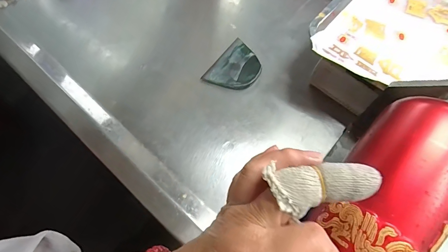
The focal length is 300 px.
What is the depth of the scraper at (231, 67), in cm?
39.8
